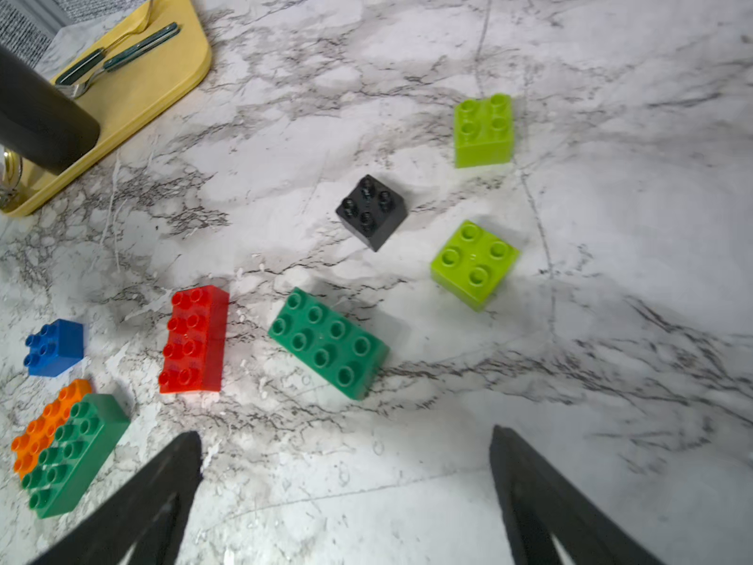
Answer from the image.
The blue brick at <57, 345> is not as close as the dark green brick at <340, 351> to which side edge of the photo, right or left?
right
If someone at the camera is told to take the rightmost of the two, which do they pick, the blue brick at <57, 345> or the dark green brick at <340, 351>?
the dark green brick
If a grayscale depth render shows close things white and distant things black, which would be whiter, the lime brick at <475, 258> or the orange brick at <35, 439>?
the lime brick
